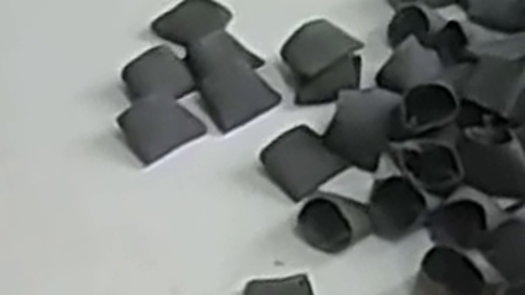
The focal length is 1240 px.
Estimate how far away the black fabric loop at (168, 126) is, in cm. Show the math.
Edge pixels: (128, 146), (192, 112)
True size: about 4.3 cm
Size in the image = sqrt((192 - 128)^2 + (146 - 112)^2) = 72 px
Distance from the camera = focal length * true size / size in the image = 1240 * 4.3 / 72 = 74.1 cm
